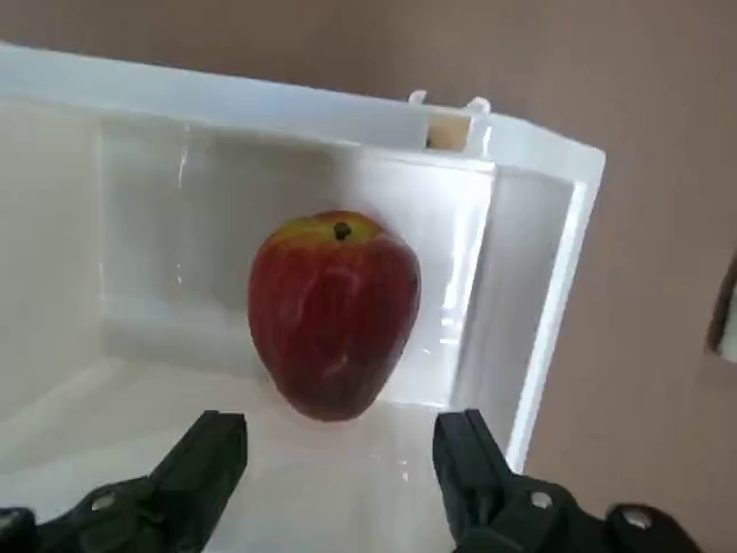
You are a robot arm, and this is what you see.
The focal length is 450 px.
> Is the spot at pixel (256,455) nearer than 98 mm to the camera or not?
no
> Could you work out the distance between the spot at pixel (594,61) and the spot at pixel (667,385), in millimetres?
about 171 mm
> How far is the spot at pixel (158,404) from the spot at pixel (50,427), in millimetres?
about 44 mm
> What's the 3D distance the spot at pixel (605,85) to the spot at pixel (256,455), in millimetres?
about 229 mm
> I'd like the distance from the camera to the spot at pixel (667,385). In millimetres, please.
about 239 mm
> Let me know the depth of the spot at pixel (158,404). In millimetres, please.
about 220 mm
